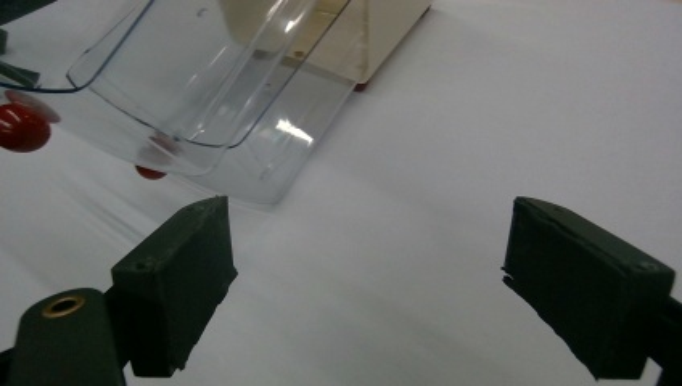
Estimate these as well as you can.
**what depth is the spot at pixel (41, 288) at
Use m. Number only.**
0.183

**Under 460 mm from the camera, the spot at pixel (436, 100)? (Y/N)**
Y

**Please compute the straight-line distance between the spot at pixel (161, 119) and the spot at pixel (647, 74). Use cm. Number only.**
35.2

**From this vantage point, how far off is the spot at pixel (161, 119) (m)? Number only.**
0.255

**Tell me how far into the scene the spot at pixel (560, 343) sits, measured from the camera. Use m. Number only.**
0.150

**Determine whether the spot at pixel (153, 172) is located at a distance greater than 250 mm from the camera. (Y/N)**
N

